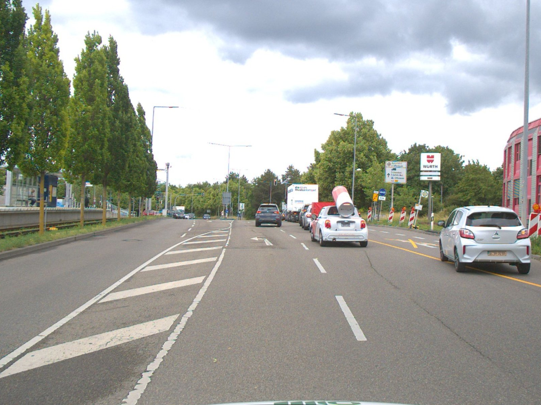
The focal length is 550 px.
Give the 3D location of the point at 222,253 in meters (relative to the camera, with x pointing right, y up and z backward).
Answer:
(-1.35, -1.39, -15.61)

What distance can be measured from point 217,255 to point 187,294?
20.4 ft

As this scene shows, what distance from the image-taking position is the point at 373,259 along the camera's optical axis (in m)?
15.0

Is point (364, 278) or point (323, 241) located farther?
point (323, 241)

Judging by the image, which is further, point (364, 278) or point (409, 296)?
point (364, 278)

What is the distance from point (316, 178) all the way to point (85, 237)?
47296 mm

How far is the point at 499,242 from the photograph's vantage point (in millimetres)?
11688

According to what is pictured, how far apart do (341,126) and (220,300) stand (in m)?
58.5

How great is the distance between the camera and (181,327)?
6.52 m

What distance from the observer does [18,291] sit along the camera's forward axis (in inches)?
349

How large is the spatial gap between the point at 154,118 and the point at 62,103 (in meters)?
36.7

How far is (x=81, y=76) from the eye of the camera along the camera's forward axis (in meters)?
26.7

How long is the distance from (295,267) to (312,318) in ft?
18.2

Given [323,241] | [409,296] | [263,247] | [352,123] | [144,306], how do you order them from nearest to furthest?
[144,306] < [409,296] < [263,247] < [323,241] < [352,123]

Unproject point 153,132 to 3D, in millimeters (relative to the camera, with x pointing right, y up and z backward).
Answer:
(-12254, 6929, -57356)

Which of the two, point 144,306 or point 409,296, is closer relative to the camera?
point 144,306

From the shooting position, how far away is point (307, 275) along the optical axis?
1124 centimetres

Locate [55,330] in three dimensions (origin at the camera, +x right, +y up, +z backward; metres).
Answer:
(-2.47, -1.41, -6.37)

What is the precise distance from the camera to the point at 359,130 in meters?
64.7

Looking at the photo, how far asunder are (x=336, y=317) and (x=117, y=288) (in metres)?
4.07

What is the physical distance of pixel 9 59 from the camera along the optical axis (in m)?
15.7

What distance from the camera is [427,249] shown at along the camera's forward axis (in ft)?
59.1

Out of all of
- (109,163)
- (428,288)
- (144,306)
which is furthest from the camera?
(109,163)
